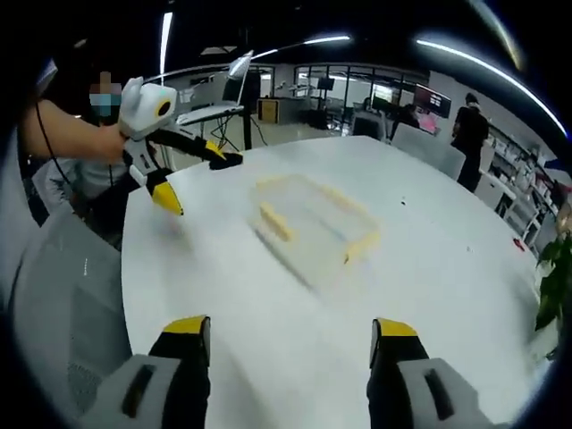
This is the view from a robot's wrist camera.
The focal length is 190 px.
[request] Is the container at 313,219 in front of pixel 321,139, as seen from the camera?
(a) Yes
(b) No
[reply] a
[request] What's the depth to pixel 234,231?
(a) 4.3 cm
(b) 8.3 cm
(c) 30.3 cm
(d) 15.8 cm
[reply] c
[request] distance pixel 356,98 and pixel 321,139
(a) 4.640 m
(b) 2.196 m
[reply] a
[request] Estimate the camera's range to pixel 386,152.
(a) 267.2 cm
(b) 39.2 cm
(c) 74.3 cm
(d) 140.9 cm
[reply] c
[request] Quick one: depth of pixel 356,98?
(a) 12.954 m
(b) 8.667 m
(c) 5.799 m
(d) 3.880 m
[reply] d
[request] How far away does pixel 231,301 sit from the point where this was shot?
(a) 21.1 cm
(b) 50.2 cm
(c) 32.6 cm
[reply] a
